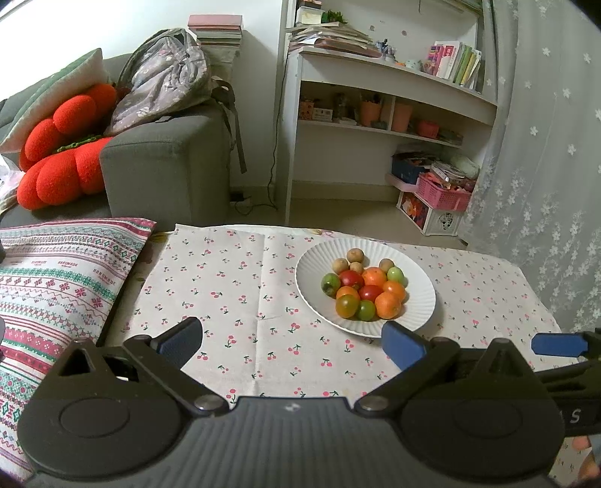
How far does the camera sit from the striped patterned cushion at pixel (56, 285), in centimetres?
28.1 centimetres.

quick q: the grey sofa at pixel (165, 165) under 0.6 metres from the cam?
Yep.

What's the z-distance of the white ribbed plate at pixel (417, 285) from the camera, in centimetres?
40.2 centimetres.

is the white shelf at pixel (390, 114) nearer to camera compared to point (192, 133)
Nope.

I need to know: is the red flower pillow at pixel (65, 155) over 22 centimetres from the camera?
Yep.

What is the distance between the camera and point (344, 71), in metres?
0.780 metres.

